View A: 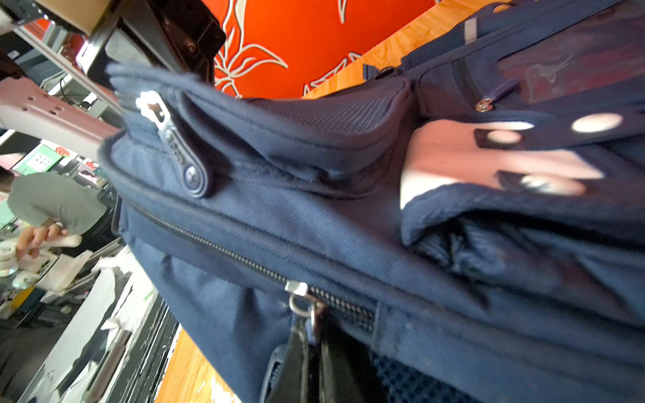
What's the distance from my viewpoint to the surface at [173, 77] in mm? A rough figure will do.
78
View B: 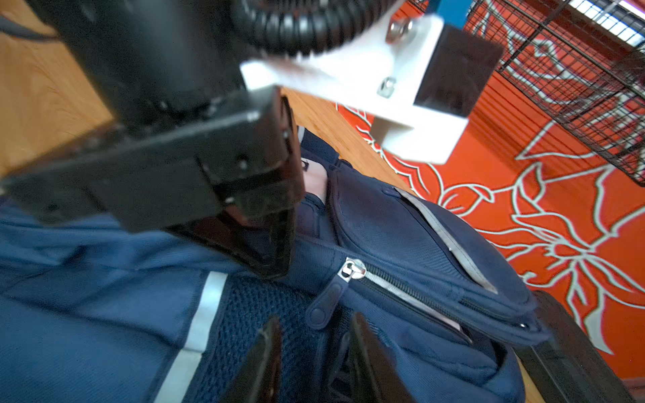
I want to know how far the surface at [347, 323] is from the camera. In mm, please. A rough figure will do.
132
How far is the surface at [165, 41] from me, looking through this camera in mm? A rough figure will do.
60
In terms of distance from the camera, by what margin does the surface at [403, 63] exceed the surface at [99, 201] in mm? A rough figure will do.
25
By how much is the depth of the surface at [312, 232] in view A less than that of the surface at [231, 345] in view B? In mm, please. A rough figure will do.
32
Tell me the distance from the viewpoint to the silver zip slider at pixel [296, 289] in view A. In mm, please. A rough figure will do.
77
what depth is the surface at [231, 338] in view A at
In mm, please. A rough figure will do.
112
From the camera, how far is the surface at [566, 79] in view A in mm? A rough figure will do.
162
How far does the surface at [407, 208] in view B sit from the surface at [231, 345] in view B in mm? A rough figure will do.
190
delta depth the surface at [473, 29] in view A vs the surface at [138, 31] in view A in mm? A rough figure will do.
82
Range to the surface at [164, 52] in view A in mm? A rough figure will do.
157
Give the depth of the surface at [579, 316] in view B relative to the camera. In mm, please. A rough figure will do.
470
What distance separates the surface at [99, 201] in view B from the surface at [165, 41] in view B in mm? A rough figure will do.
42
